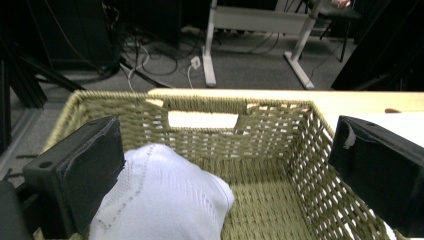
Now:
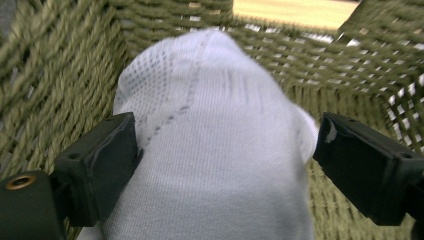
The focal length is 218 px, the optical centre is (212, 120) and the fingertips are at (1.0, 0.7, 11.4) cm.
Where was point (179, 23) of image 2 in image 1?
[138, 134]
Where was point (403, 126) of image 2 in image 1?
[295, 178]
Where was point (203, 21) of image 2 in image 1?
[153, 132]
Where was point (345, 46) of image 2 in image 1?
[242, 135]
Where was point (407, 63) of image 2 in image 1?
[283, 139]
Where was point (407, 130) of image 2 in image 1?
[297, 180]
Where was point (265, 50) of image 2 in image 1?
[196, 142]
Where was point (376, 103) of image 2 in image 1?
[280, 163]
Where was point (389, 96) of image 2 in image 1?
[286, 158]
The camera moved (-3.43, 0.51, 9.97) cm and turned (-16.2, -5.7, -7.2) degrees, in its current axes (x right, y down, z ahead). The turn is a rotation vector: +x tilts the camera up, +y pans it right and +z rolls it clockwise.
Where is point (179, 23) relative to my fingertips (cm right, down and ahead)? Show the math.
In image 1: (138, 134)
Lens distortion: small
Corrected for the turn = (138, 134) rotated by (16.2, 5.7, 7.2) degrees = (163, 64)
Parallax in y = 64 - 23 = 41 px
Pixels from centre = 64 - 120 = -56 px
Depth = (focal length * move down - pixels from centre * move ahead) / parallax = (218 * 0.51 - (-56) * 9.97) / 41 = (111.18 - (-558.32)) / 41 = 669.5 / 41 = 16.3 cm
Right of the camera = (x - centre x) * depth / focal length = (179 - 212) * 16.3 / 218 = -2.5 cm
Down from the camera = (y - centre y) * depth / focal length = (23 - 120) * 16.3 / 218 = -7.3 cm
Offset = (right, down, depth) - fingertips = (-2.5, -7.3, 16.3) - (1.0, 0.7, 11.4) = (-3.5, -8.0, 4.9) cm
Between the fingers? no
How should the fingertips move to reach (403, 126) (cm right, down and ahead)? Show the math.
In image 1: (295, 178)
Lens distortion: small
Corrected for the turn = (295, 178) rotated by (16.2, 5.7, 7.2) degrees = (313, 127)
Parallax in x = 313 - 403 = -90 px
Pixels from centre = 313 - 212 = 101 px
Depth = (focal length * move right - pixels from centre * move ahead) / parallax = (218 * (-3.43) - 101 * 9.97) / (-90) = (-747.74 - 1006.97) / (-90) = -1754.71 / (-90) = 19.5 cm
Right of the camera: about 17.3 cm
Down from the camera: about 0.6 cm
Offset = (right, down, depth) - fingertips = (17.3, 0.6, 19.5) - (1.0, 0.7, 11.4) = (16.3, -0.1, 8.1) cm
Between the fingers? no
